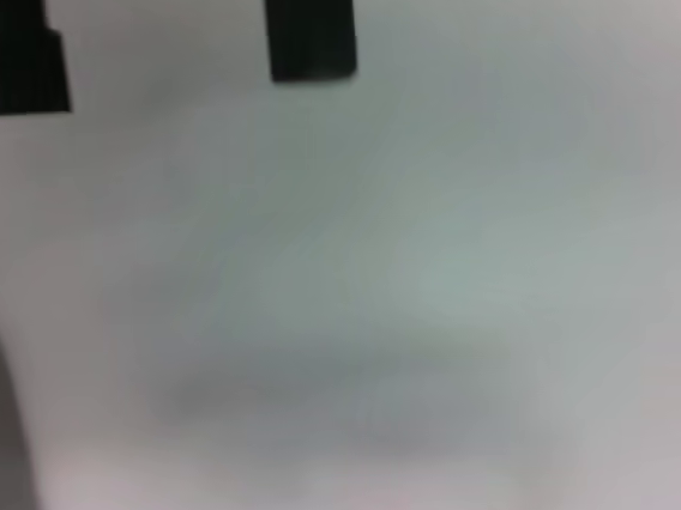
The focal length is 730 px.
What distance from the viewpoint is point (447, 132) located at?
246 mm

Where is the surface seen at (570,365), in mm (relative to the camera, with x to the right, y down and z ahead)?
(70, 34, 225)

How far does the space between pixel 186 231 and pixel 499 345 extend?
0.112 m

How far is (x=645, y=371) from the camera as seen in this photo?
0.726 feet

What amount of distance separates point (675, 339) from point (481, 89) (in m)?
0.100

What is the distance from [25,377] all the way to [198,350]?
62mm

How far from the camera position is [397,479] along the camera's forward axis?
227mm

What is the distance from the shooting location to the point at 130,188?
261 millimetres

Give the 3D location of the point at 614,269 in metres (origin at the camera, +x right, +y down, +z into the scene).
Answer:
(0.084, 0.005, 0.228)

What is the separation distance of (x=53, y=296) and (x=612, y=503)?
193mm

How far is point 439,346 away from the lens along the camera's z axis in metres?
0.233

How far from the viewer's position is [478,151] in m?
0.243

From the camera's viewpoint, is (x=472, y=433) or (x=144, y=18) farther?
(x=144, y=18)

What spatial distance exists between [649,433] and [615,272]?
0.159 ft

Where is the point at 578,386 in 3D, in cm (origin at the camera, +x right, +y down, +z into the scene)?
(7.2, 4.0, 22.4)

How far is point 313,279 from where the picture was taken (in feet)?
0.799

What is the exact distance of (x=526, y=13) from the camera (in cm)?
25.1

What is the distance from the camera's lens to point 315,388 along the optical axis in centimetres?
23.6

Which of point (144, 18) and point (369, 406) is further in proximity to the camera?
point (144, 18)

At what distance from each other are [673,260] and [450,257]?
0.218 feet
